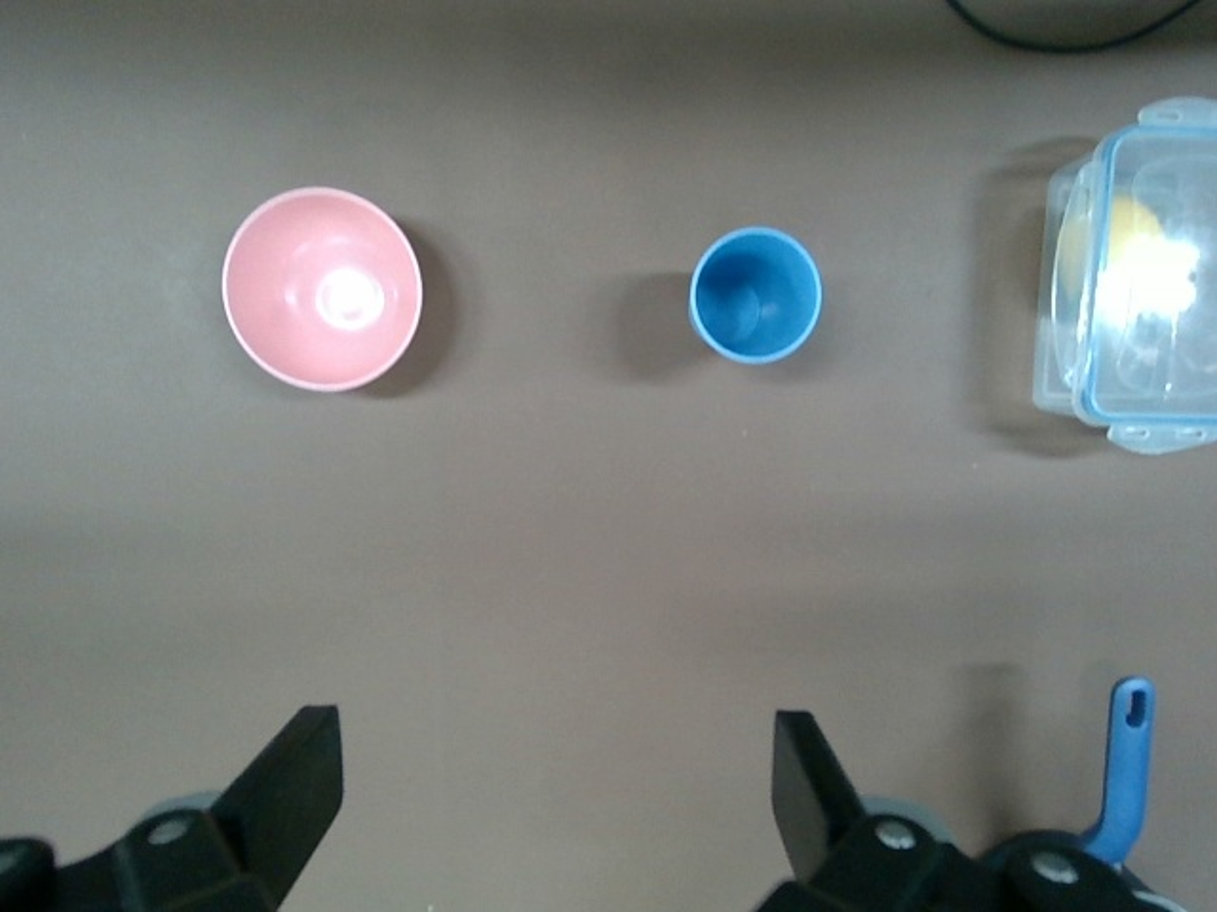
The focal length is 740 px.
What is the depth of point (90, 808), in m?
0.594
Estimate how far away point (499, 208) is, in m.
0.554
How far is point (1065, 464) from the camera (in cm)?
59.8
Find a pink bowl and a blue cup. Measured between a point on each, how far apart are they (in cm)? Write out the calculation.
Pink bowl: at (324, 284), depth ≈ 54.1 cm
Blue cup: at (753, 293), depth ≈ 56.1 cm
Difference in the image plane ≈ 32.1 cm
Depth difference = 56.1 - 54.1 = 2.0 cm
Total distance = √(difference in the image plane² + depth difference²) = √(32.1² + 2.0²) = 32.2 cm
